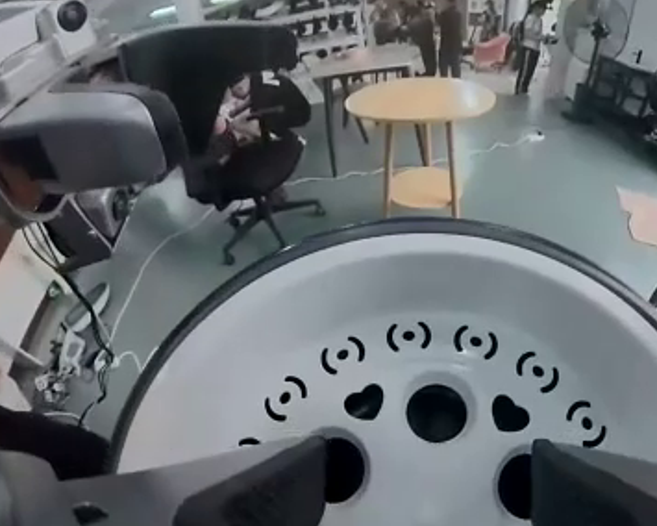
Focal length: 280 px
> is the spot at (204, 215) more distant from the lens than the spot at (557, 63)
Nope.
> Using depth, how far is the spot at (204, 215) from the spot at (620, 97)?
About 5.02 m.
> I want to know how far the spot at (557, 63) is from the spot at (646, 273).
About 4.48 m.
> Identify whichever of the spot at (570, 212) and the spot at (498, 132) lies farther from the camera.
The spot at (498, 132).
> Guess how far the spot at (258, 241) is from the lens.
About 1.95 m.
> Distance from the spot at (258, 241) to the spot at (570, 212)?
About 2.18 m.
